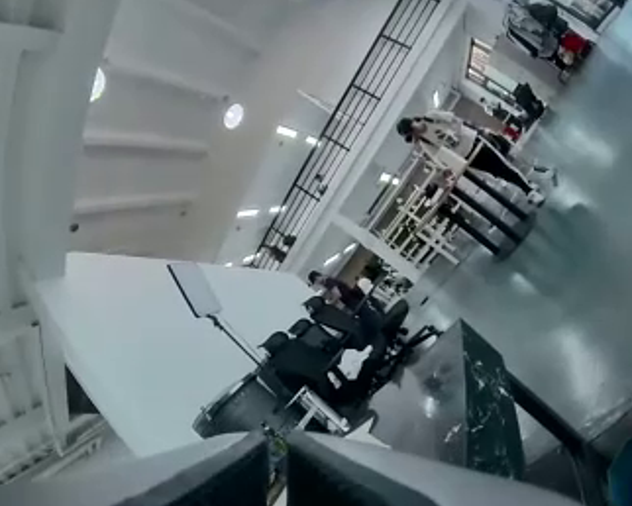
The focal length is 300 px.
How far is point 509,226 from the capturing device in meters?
2.463

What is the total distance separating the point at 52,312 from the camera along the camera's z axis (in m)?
1.498

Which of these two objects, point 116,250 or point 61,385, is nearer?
point 61,385

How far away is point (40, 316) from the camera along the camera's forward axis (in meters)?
1.641

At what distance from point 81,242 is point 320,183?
19.689 ft

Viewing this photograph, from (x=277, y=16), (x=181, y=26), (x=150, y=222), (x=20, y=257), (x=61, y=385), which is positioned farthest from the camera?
(x=150, y=222)

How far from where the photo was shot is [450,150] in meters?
2.743

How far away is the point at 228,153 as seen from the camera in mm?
7653

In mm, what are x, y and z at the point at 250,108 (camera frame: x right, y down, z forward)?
(-1585, -3721, 7183)

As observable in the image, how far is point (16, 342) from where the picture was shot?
5.984 ft

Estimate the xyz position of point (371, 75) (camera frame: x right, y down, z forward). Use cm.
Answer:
(131.1, -394.7, 626.6)

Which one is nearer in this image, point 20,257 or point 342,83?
point 20,257

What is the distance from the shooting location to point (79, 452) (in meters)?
3.091

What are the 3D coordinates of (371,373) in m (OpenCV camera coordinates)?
(0.445, 0.909, 2.155)

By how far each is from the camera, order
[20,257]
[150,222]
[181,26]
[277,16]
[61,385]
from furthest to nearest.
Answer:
1. [150,222]
2. [277,16]
3. [181,26]
4. [61,385]
5. [20,257]

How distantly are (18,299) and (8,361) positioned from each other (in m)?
0.834

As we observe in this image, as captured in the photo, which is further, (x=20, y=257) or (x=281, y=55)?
(x=281, y=55)

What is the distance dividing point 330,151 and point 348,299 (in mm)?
4152

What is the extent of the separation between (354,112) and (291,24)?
2.677 m

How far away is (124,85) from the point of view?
459.2 cm

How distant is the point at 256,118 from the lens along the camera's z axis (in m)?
7.229

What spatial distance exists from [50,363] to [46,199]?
180.6 centimetres

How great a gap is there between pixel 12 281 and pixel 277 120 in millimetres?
6693
